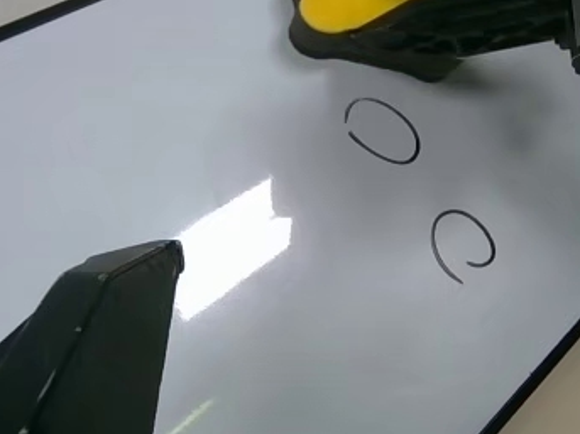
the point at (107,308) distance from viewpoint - 7.7 cm
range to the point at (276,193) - 22.0 cm
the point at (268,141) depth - 22.6 cm
